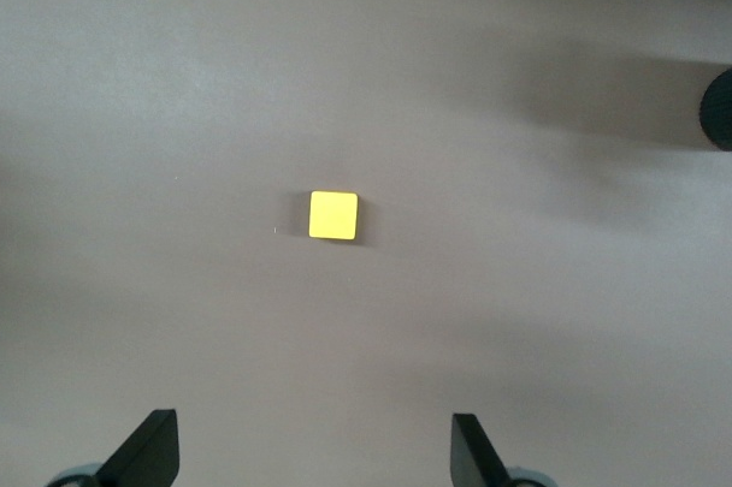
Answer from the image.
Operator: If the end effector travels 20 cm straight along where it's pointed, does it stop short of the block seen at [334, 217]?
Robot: yes
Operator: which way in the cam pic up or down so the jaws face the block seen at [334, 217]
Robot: up
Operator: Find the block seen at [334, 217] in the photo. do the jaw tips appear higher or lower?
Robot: lower
